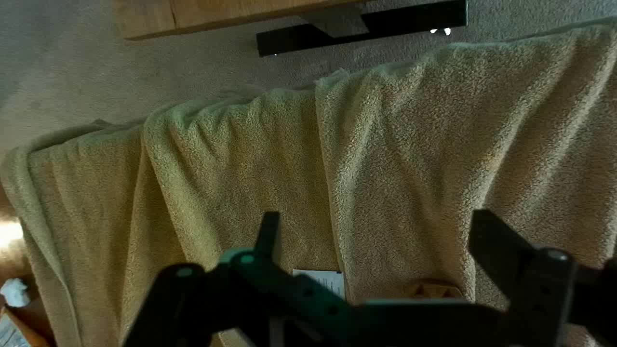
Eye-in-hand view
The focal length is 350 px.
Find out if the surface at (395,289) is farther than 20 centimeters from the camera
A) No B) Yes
B
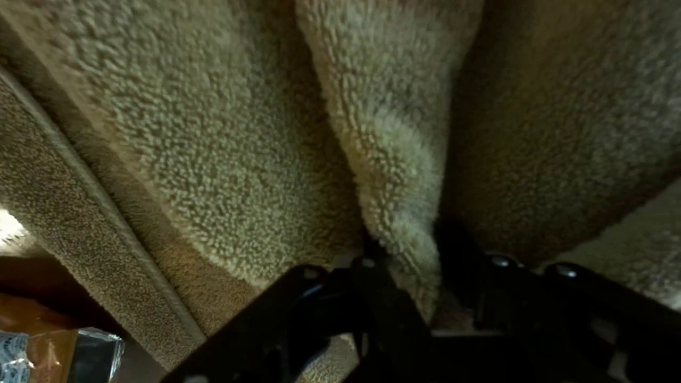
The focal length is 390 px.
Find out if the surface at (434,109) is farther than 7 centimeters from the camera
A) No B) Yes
B
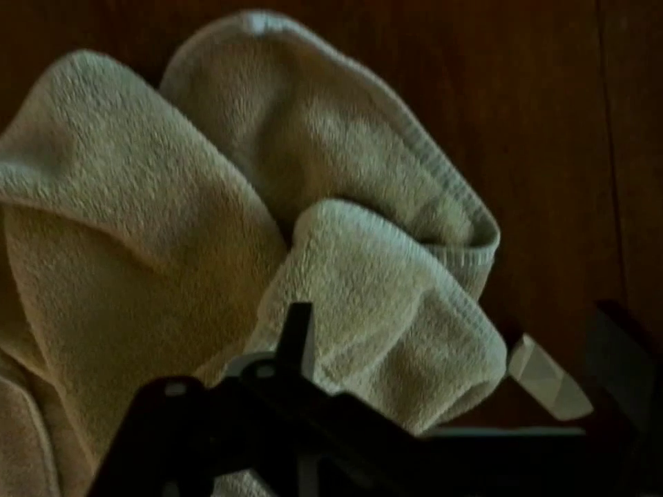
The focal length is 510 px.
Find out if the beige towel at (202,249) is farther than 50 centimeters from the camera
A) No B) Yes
A
